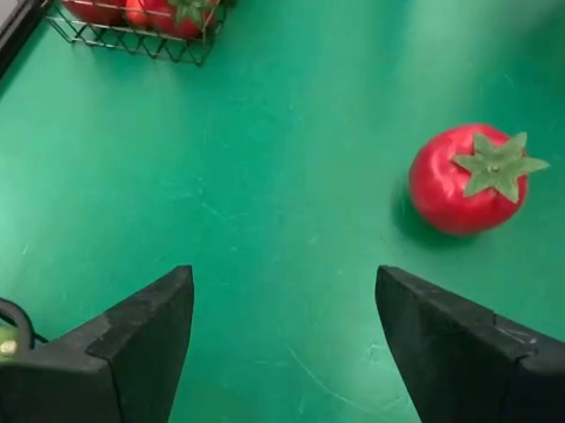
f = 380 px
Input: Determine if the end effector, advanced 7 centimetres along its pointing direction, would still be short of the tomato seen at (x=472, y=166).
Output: Yep
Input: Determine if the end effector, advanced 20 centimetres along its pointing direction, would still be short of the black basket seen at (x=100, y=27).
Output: Yep
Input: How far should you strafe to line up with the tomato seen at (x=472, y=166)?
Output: Right 119 millimetres
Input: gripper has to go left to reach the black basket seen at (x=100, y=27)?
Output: Yep
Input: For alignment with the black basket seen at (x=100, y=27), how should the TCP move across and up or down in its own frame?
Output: Left 174 millimetres and up 107 millimetres
